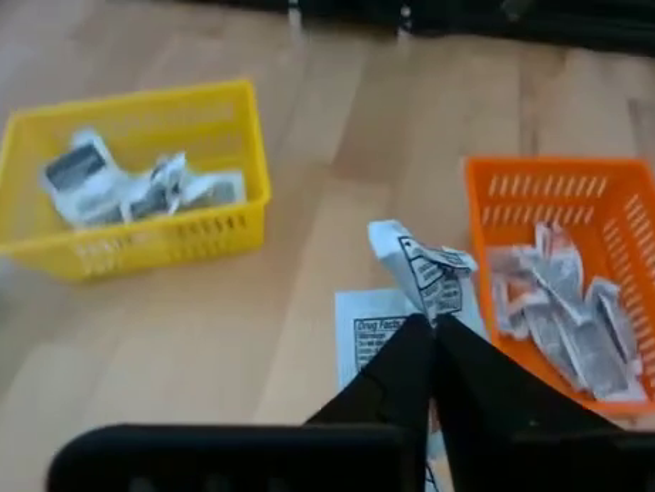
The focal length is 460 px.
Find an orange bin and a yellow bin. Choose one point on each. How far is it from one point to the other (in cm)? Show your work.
Orange bin: pixel (597, 196), depth ≈ 29.8 cm
Yellow bin: pixel (193, 120), depth ≈ 32.1 cm
Gap across the image ≈ 27.8 cm
Depth gap = 32.1 - 29.8 = 2.3 cm
Total distance = sqrt(gap across the image^2 + depth gap^2) = sqrt(27.8^2 + 2.3^2) = 27.9 cm
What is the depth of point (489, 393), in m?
0.07
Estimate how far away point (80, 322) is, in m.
0.28
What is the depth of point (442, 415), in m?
0.09
